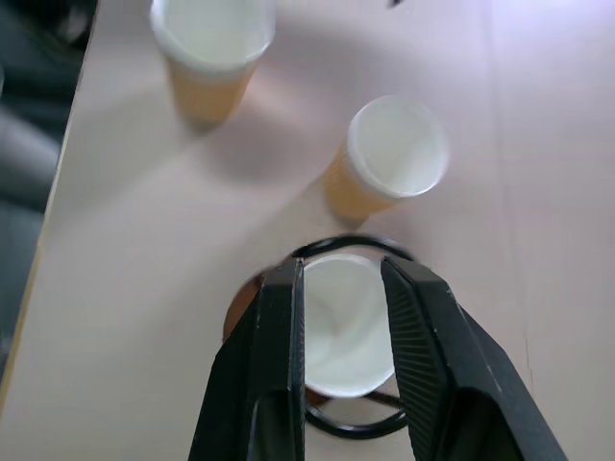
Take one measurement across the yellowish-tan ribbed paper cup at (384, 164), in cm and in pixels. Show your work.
Actual span ≈ 6.8 cm
Endpoints: (361, 109), (400, 201)
Apparent span = √((400 - 361)² + (201 - 109)²) = 100 px
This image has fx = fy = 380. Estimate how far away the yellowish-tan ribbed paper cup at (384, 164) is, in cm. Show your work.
Distance from the camera = focal length × actual span / apparent span = 380 × 6.8 / 100 = 25.8 cm
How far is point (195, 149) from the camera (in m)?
0.301
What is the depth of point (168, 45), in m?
0.233
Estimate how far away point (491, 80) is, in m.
0.425
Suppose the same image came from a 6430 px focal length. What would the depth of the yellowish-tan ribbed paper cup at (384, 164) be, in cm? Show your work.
Distance from the camera = focal length × actual span / apparent span = 6430 × 6.8 / 100 = 437.2 cm
